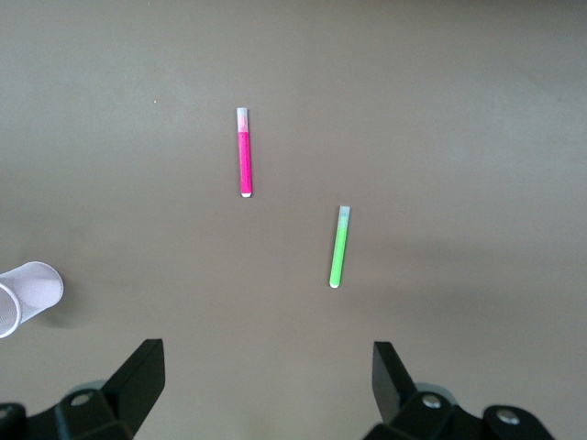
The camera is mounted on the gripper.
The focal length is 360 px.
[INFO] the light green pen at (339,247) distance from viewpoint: 55.9cm
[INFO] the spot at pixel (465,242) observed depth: 56.1cm
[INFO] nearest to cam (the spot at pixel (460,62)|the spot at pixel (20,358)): The spot at pixel (460,62)
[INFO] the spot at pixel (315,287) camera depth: 58.1cm
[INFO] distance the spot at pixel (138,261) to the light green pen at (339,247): 32.8cm
